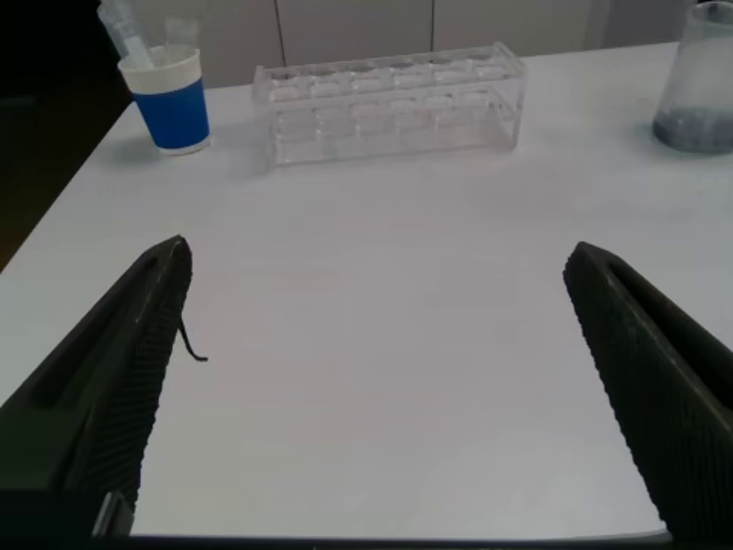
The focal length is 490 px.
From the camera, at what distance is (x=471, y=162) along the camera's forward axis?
0.455m

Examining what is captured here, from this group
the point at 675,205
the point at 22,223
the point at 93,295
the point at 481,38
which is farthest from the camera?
the point at 22,223

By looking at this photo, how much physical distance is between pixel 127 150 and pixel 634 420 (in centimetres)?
54.5

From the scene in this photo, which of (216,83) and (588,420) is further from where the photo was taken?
(216,83)

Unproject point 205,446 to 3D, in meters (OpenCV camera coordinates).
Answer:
(-0.083, 0.088, 0.247)

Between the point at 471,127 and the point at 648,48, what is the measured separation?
1.152ft

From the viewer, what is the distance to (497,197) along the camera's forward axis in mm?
410

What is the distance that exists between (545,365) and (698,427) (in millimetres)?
208

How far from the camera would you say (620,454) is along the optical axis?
9.41 inches

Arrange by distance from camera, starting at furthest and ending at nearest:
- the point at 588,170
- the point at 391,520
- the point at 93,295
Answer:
the point at 588,170 → the point at 93,295 → the point at 391,520

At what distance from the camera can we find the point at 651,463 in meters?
0.090

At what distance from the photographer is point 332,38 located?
1275 mm

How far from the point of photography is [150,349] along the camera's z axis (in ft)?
0.296

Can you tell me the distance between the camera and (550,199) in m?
0.405

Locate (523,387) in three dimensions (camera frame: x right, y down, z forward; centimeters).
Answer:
(8.3, 6.0, 26.9)

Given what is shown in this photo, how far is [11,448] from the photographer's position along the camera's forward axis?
6.4 centimetres

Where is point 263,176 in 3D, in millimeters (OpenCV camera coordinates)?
(-97, -92, 455)

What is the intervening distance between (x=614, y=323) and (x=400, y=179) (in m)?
0.351

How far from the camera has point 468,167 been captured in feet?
1.476

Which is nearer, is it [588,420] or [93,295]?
[588,420]

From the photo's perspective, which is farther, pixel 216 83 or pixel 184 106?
pixel 216 83

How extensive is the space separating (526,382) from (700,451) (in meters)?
0.198

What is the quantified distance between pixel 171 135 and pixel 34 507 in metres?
0.481
